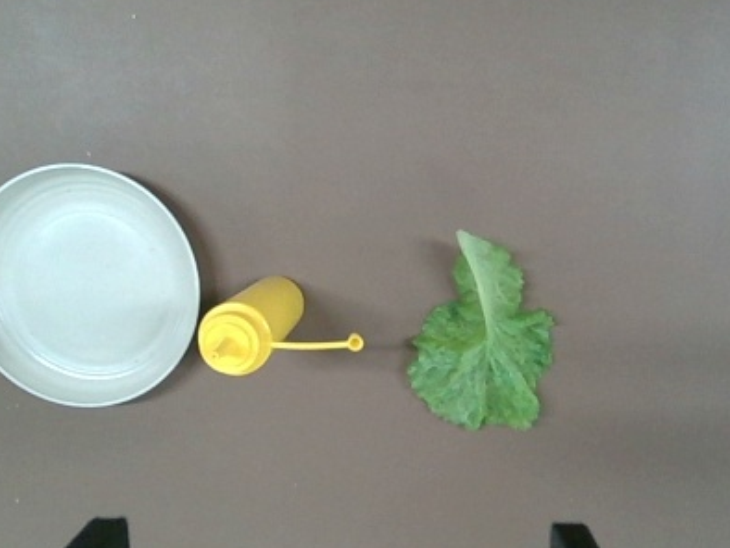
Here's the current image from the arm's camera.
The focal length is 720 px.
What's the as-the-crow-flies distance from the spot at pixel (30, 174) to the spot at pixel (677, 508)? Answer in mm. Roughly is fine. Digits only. 600
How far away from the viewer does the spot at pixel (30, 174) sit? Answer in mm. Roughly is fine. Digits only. 574
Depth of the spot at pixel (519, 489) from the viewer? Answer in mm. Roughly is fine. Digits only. 607
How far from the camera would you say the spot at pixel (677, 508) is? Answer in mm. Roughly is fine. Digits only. 599
